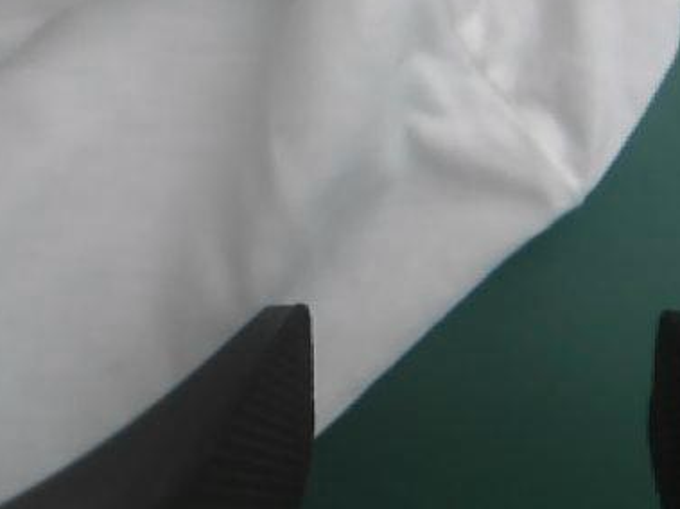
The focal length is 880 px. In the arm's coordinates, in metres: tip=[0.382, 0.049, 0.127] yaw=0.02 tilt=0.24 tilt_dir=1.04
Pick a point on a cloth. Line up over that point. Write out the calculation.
Cloth: at (273, 27)
Spot straight below the gripper: (450, 276)
Error right in the picture ≈ -0.031 m
Error up in the picture ≈ 0.046 m
Picture right, in the arm's axes = (cos(yaw), sin(yaw)) = (cos(0.02), sin(0.02)) = (1.000, 0.020)
Picture up, in the arm's axes = (-sin(yaw), cos(yaw)) = (-0.020, 1.000)
Move = error right · picture right + error up · picture up = -0.031 · (1.000, 0.020) + 0.046 · (-0.020, 1.000) = (-0.032, 0.045) m
Goal = tip + move = (0.382, 0.049) + (-0.032, 0.045) = (0.350, 0.094) m
Distance to move = √((-0.032)² + 0.045²) = 0.055 m
Lined up before the move (within 0.02 m)? 0.055 ≥ 0.02, so no
